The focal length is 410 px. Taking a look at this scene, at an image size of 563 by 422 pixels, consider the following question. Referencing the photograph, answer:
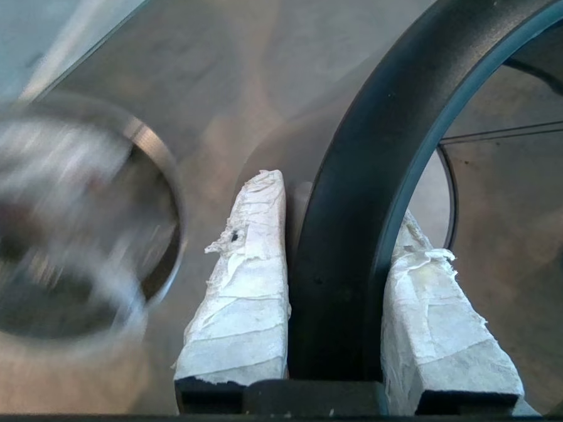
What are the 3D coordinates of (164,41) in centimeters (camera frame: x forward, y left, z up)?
(64.4, 18.6, 27.0)

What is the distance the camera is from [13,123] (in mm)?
309

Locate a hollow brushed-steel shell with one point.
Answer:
(546, 235)

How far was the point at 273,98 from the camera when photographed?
741 mm

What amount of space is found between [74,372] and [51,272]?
378 millimetres

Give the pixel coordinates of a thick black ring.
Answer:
[389, 97]

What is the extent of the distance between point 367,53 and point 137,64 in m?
0.457

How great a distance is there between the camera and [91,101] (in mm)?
598

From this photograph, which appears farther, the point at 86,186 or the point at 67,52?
the point at 67,52

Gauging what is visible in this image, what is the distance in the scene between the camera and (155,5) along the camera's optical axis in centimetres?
63.5

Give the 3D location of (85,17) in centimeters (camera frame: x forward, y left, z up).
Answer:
(58.7, 28.3, 27.9)

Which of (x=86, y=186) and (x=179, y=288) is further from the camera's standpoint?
(x=179, y=288)

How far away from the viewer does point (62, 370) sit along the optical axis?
61.0cm

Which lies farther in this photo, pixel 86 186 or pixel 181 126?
pixel 181 126

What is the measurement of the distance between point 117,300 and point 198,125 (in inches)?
15.92

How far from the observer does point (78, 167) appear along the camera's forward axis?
32.8 centimetres

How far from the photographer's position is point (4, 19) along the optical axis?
1.796ft

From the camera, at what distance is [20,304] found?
319mm

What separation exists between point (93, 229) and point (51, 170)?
0.185ft
